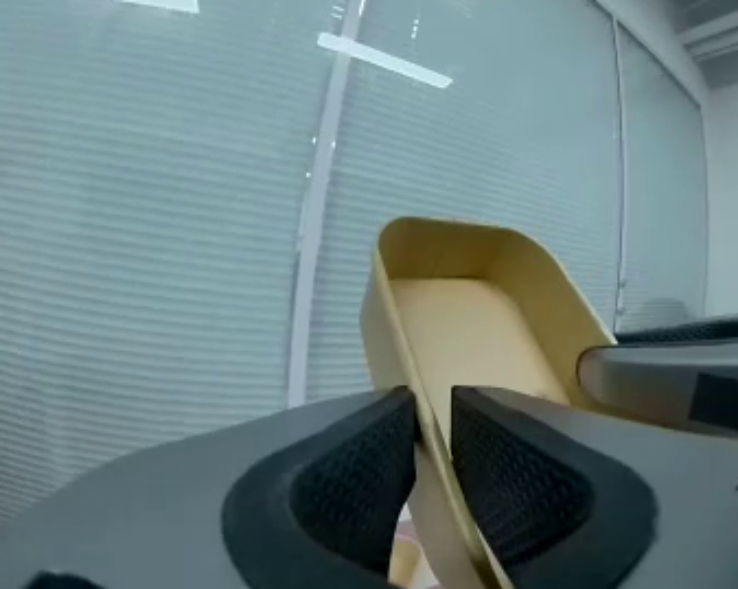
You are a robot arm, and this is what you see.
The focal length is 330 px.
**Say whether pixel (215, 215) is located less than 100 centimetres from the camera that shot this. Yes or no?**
yes

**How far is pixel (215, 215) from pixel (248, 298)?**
My estimate is 16.5 centimetres.

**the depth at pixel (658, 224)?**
Maybe 104.6 centimetres.

